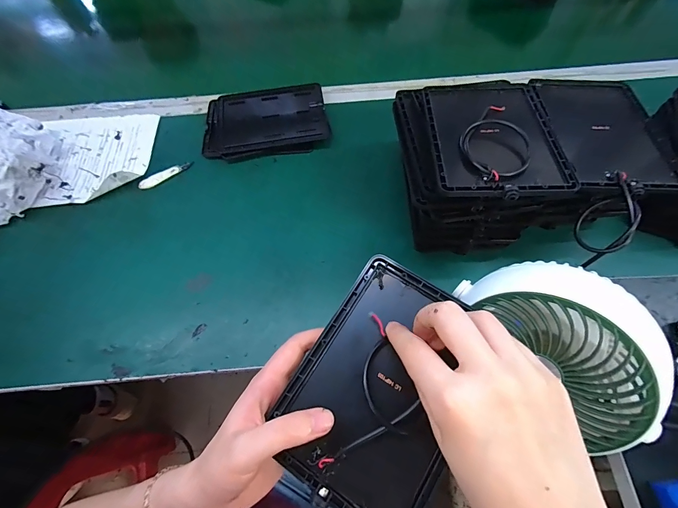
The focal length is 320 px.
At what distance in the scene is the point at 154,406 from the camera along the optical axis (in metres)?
1.046

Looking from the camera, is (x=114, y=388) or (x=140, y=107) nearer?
(x=140, y=107)

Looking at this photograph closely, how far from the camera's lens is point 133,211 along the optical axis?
456mm

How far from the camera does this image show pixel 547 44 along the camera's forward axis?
2.578 ft

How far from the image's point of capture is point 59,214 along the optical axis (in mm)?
456

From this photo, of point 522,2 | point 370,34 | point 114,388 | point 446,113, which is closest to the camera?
point 446,113

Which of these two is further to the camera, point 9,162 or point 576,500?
point 9,162

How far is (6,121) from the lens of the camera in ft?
1.541

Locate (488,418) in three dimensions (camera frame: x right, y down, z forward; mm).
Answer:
(69, 76, 149)

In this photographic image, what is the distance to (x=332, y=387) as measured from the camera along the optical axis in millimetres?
235

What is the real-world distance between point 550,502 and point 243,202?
43.3cm

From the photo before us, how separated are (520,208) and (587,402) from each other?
0.184m

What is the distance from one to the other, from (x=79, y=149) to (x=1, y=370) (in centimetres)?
32.3

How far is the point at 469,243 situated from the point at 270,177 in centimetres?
28.6

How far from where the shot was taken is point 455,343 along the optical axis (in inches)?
6.95

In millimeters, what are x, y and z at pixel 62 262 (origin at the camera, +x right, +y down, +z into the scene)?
(-375, 12, 439)

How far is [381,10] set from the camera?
1.365 meters

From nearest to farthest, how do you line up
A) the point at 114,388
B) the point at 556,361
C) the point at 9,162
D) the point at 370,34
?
the point at 556,361 → the point at 9,162 → the point at 114,388 → the point at 370,34

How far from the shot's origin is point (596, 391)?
0.730ft

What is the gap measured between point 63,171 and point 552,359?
651 millimetres

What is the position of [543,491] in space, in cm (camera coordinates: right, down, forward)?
(9.1, 10.6, 14.4)

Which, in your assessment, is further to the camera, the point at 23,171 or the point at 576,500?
the point at 23,171

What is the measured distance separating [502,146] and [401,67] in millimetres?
1448
